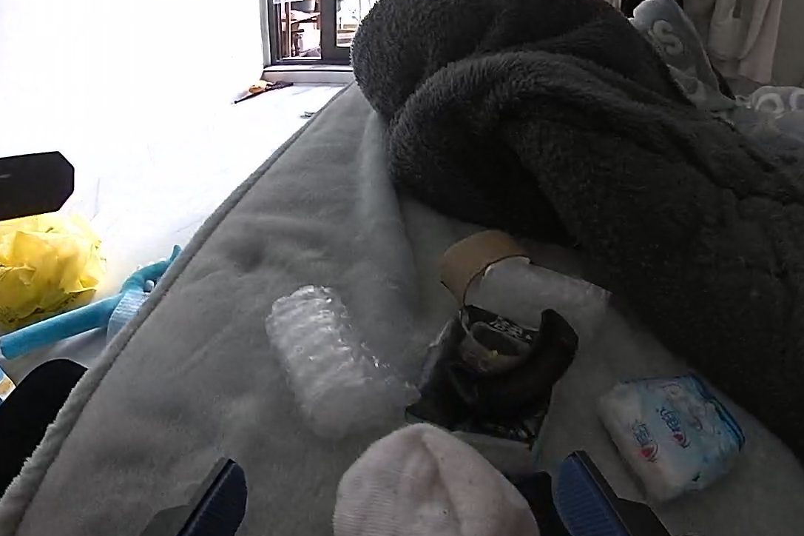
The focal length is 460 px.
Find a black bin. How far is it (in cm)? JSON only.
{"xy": [18, 427], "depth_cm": 35.6}
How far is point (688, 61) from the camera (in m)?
0.458
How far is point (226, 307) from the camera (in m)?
0.222
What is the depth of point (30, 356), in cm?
73.1
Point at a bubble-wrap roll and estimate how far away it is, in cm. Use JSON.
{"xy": [328, 360], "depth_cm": 16.3}
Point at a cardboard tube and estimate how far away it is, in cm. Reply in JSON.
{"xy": [476, 260], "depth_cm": 20.7}
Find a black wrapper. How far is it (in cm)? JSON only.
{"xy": [498, 369], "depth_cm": 18.8}
